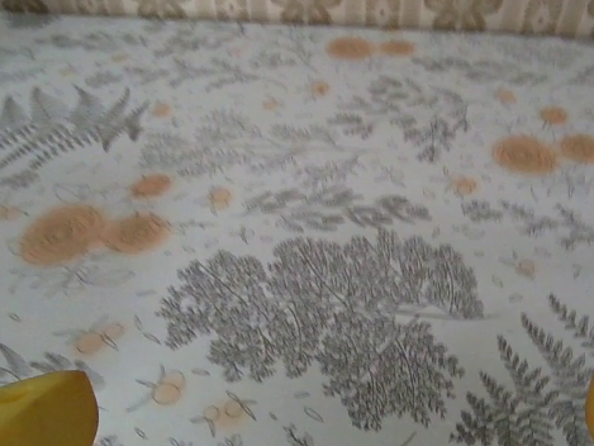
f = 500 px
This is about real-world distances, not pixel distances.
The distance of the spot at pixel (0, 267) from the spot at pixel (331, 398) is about 18.8 cm.
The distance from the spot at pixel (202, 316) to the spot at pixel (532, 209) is 19.1 cm.
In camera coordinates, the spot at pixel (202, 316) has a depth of 24.3 cm.
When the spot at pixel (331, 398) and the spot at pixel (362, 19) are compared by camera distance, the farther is the spot at pixel (362, 19).
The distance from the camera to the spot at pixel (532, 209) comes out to 27.6 cm.
